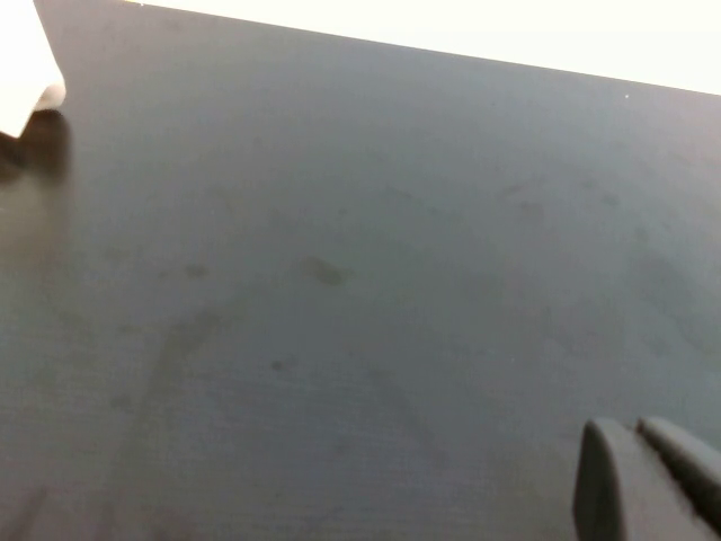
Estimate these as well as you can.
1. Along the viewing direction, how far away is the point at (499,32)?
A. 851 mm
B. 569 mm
B
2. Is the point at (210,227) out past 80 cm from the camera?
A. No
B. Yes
A
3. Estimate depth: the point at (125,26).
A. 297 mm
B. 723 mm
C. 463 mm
C
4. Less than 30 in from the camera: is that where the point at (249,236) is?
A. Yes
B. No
A
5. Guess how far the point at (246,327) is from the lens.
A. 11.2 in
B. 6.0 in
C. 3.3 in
A
